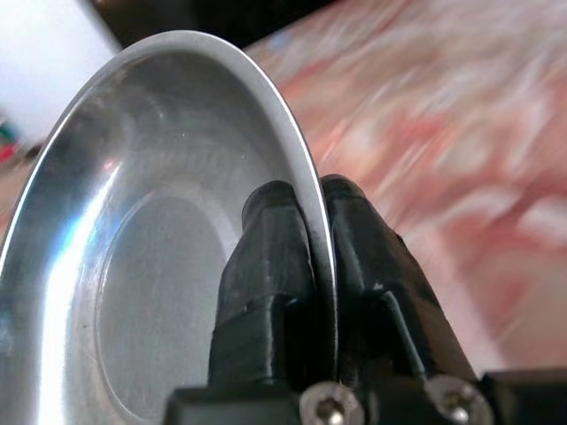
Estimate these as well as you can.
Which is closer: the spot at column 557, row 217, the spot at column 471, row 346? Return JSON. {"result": "spot at column 471, row 346"}
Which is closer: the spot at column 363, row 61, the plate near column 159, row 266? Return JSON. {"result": "plate near column 159, row 266"}
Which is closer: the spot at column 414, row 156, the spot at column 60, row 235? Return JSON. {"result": "spot at column 60, row 235"}
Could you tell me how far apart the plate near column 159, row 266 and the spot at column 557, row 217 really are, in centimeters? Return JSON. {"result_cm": 19.3}
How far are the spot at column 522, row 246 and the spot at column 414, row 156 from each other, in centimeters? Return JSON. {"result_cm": 11.5}
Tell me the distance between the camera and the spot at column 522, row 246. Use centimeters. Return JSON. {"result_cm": 17.4}
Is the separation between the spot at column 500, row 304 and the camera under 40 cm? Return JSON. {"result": true}
